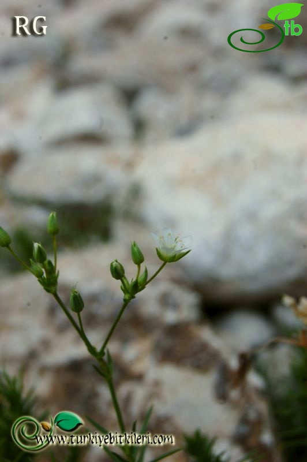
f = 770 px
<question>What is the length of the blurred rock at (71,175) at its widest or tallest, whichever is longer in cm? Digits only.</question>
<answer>6.3</answer>
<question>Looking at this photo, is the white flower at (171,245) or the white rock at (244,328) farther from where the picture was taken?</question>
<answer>white rock</answer>
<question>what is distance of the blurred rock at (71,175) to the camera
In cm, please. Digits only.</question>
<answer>39.2</answer>
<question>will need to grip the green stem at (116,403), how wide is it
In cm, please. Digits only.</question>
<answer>0.1</answer>
